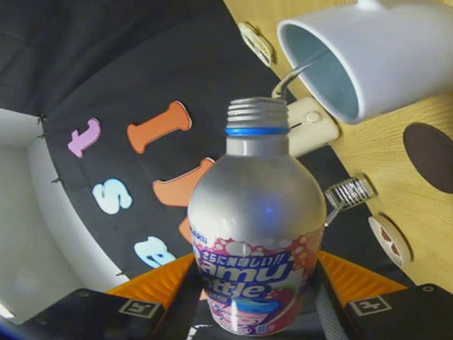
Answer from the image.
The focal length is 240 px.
**Question:** Which horizontal direction in the camera image points from the bottle @ <256, 204> toward the white cup: left or right? Format: JSON
**Answer:** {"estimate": "right"}

**Question:** In a left-right mirrored copy of the photo, which side of the white cup is the bottle @ <256, 204> on, right or left? Format: JSON
**Answer:** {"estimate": "right"}

